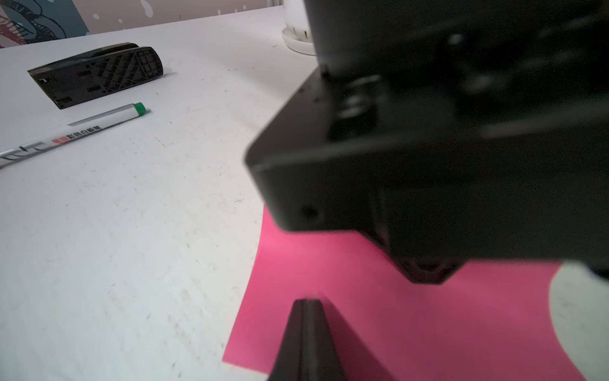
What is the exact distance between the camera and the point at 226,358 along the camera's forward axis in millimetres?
89

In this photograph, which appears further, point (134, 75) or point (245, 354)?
point (134, 75)

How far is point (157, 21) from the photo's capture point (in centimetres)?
46.7

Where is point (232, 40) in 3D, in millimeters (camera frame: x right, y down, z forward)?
(-126, -235, 365)

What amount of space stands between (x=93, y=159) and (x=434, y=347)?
0.242m

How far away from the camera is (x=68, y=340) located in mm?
90

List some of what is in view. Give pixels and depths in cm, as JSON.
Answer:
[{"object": "paper", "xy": [411, 323], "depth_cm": 9.7}]

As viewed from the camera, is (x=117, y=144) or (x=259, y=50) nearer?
(x=117, y=144)

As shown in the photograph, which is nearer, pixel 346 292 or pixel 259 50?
pixel 346 292

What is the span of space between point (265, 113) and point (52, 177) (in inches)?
6.45

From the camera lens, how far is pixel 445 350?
9.1cm

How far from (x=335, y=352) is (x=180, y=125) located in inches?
8.07

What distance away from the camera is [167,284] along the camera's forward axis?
0.349ft

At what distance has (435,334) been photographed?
9.5 centimetres

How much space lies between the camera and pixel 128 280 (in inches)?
4.20

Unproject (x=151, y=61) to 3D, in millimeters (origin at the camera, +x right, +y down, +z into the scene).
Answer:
(-178, -136, 246)

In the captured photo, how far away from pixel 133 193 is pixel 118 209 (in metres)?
0.013

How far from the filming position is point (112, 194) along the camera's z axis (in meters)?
0.141
